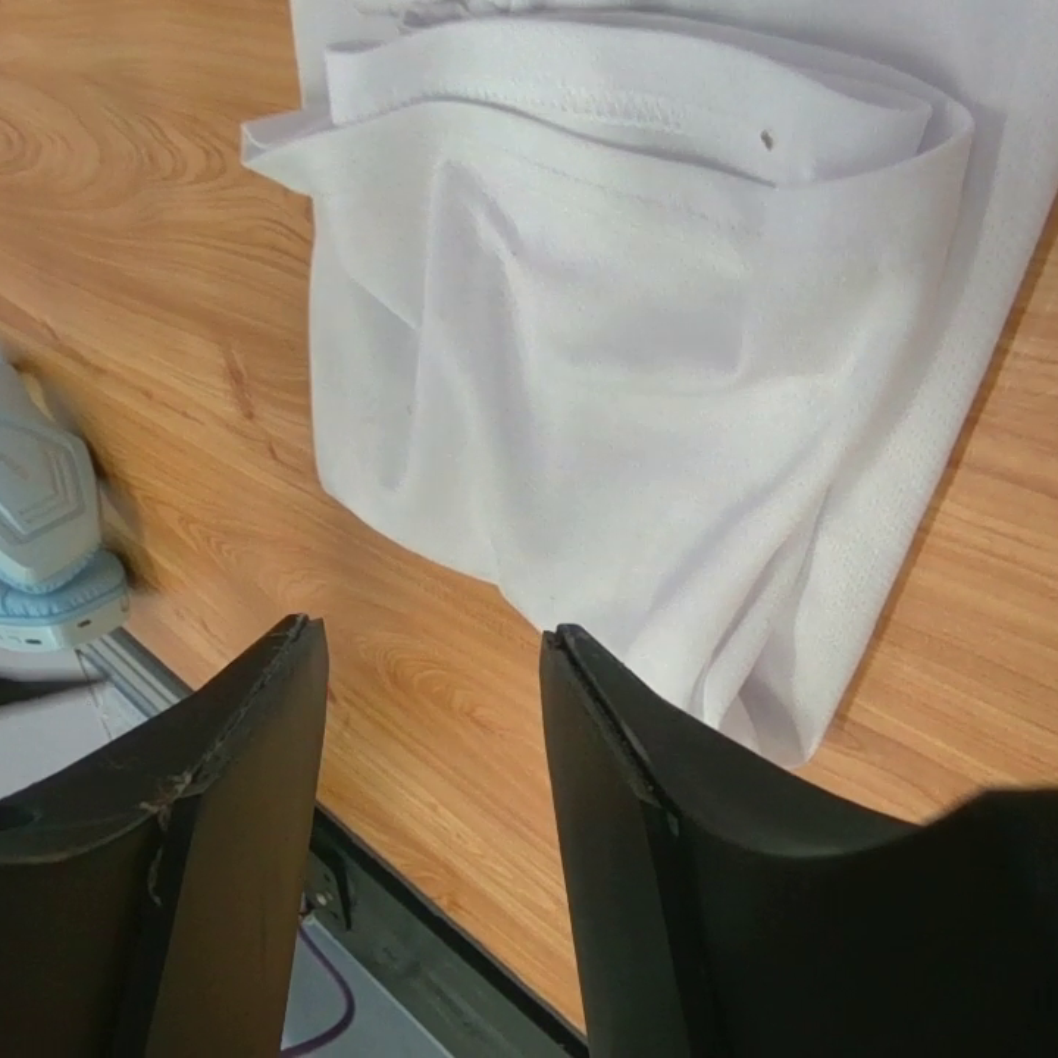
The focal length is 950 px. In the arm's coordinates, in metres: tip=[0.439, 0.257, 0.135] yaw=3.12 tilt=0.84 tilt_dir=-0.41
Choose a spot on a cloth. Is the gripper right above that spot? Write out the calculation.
Cloth: at (682, 218)
Going straight down, the gripper lands at: (799, 398)
Error right in the image ≈ -0.035 m
Error up in the image ≈ 0.035 m
Image right, in the arm's axes = (cos(yaw), sin(yaw)) = (cos(3.12), sin(3.12)) = (-1.000, 0.022)
Image up, in the arm's axes = (-sin(yaw), cos(yaw)) = (-0.022, -1.000)
Move = error right · image right + error up · image up = -0.035 · (-1.000, 0.022) + 0.035 · (-0.022, -1.000) = (0.034, -0.036) m
New position = tip + move = (0.439, 0.257) + (0.034, -0.036) = (0.473, 0.221) m
Distance to move = √(0.034² + (-0.036)²) = 0.050 m
Lined up (within 0.02 m)? 0.050 ≥ 0.02, so no
